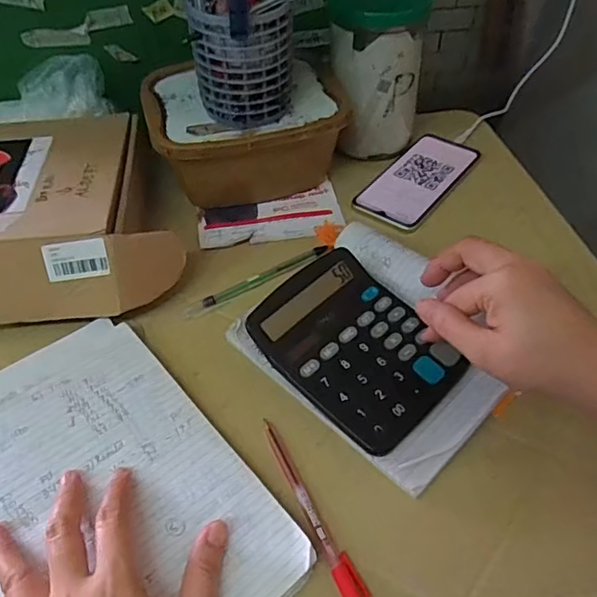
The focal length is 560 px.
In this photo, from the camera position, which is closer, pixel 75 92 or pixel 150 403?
pixel 150 403

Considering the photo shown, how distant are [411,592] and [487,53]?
158.3cm

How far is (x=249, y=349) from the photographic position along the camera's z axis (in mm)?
450

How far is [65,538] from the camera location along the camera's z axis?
32.1 cm

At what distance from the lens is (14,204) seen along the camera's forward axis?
47.3 cm

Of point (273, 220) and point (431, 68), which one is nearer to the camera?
point (273, 220)

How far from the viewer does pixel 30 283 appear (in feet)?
1.48

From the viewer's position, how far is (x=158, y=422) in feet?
1.32

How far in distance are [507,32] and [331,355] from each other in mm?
1429

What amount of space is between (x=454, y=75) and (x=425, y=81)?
0.446 ft

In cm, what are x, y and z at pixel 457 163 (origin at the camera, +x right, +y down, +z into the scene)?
(17.4, -14.7, 60.6)

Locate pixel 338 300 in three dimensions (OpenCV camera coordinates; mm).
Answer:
(32, 2, 451)

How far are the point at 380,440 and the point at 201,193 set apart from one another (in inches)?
12.40

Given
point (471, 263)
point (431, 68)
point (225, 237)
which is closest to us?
point (471, 263)

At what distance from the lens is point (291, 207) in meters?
0.58

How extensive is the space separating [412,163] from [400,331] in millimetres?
249

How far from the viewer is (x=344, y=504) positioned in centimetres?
37.1

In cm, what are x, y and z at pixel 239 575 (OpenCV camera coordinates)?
(-3.5, 16.5, 33.2)

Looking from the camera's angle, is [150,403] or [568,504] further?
[150,403]

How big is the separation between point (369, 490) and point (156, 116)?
1.279ft

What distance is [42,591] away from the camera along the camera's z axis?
1.016 ft

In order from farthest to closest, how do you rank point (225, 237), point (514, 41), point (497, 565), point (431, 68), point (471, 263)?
point (431, 68) → point (514, 41) → point (225, 237) → point (471, 263) → point (497, 565)

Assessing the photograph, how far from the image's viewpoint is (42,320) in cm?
46.5
